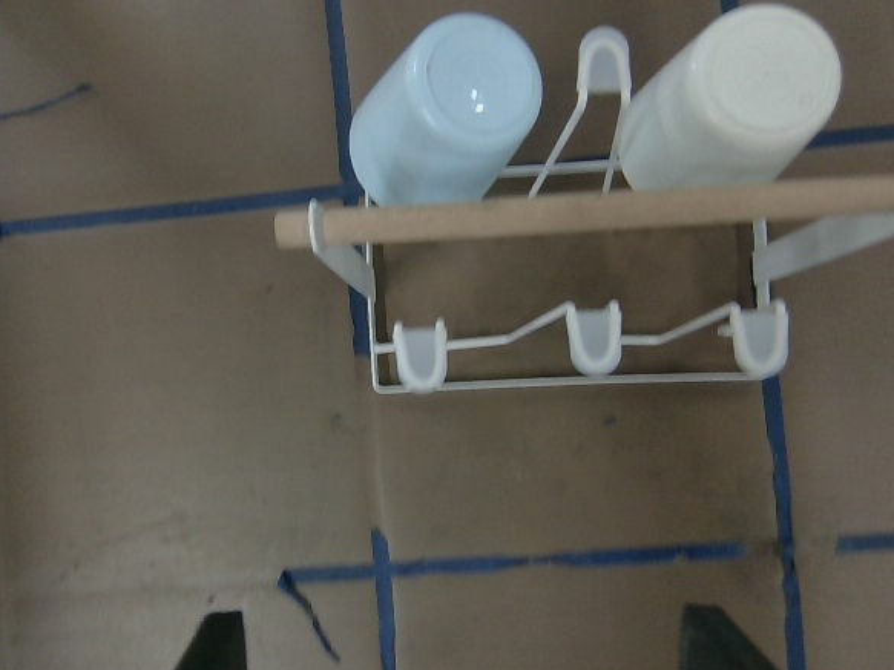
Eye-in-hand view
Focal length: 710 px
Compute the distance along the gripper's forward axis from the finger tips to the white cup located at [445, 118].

The white cup located at [445, 118] is 13.4 centimetres ahead.

